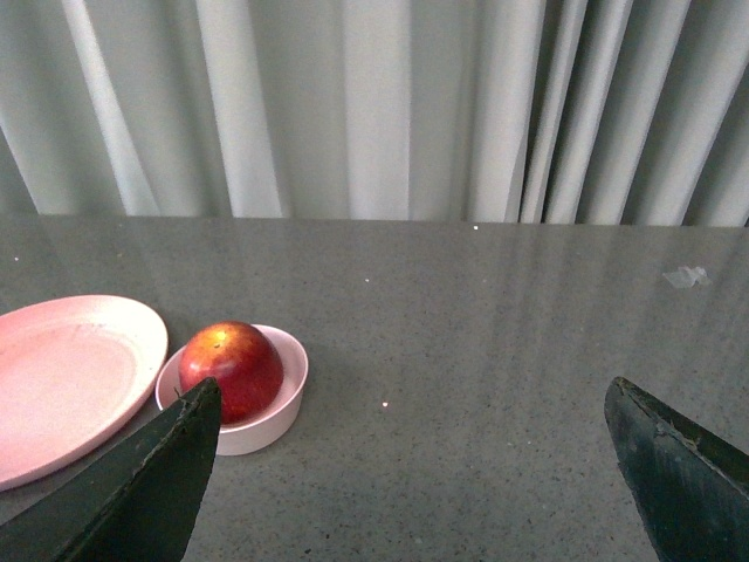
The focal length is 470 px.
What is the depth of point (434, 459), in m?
0.363
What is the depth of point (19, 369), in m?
0.444
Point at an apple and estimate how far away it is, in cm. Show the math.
Position in the image: (229, 351)
Endpoints: (192, 337), (271, 401)
Span in the image = sqrt((271 - 192)^2 + (401 - 337)^2) = 102 px
Physical span ≈ 7.9 cm
Distance = focal length * physical span / span in the image = 470 * 7.9 / 102 = 36.4 cm
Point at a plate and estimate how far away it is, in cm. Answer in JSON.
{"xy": [82, 357], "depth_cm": 45.8}
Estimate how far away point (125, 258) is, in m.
0.635
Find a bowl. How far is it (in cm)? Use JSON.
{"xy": [242, 438], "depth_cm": 34.4}
